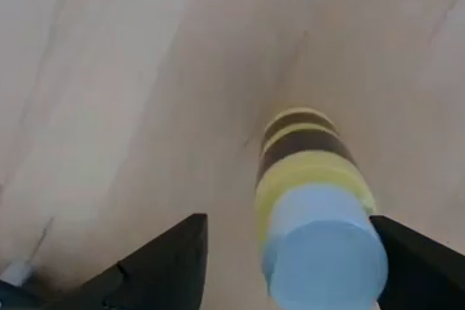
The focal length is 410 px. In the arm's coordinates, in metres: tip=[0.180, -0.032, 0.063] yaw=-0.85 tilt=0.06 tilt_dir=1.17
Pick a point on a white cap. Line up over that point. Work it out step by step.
White cap: pixel (324, 260)
Spot straight below the gripper: (286, 232)
Error right in the picture ≈ 0.007 m
Error up in the picture ≈ 0.003 m
Picture right, in the arm's axes = (cos(yaw), sin(yaw)) = (cos(-0.85), sin(-0.85)) = (0.660, -0.751)
Picture up, in the arm's axes = (-sin(yaw), cos(yaw)) = (0.751, 0.660)
Move = error right × picture right + error up × picture up = 0.007 × (0.660, -0.751) + 0.003 × (0.751, 0.660) = (0.007, -0.003) m
Goal = tip + move = (0.180, -0.032) + (0.007, -0.003) = (0.187, -0.035) m
Distance to move = √(0.007² + (-0.003)²) = 0.008 m
Lined up already (within 0.02 m)? 0.008 < 0.02, so yes
